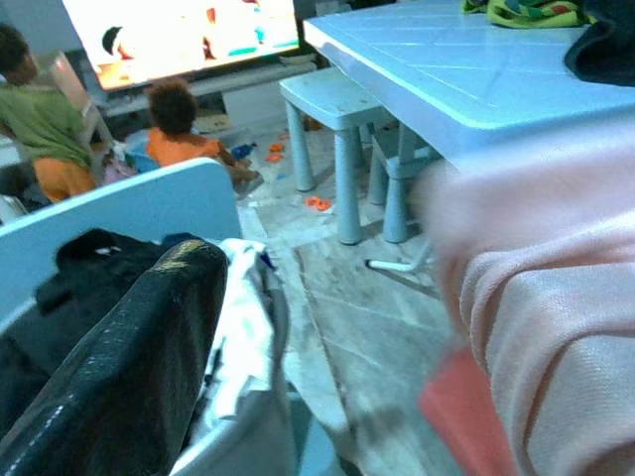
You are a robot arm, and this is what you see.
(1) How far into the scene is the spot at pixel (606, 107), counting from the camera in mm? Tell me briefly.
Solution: Maybe 302 millimeters.
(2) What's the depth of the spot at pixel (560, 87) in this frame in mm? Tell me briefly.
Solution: Roughly 349 millimeters.
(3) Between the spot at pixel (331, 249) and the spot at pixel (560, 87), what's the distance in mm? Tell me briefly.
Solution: Roughly 1076 millimeters.
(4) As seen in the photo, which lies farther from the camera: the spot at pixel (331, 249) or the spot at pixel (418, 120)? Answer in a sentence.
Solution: My answer is the spot at pixel (331, 249).
